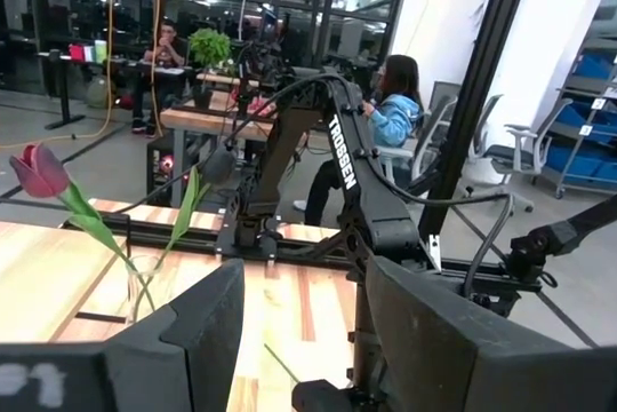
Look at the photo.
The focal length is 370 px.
Lateral offset, tool tip to the maroon tulip (millimeters)?
=> 210 to the left
Does reaching the green leaf seen at column 83, row 222 mean moving the hand left or right?
=> left
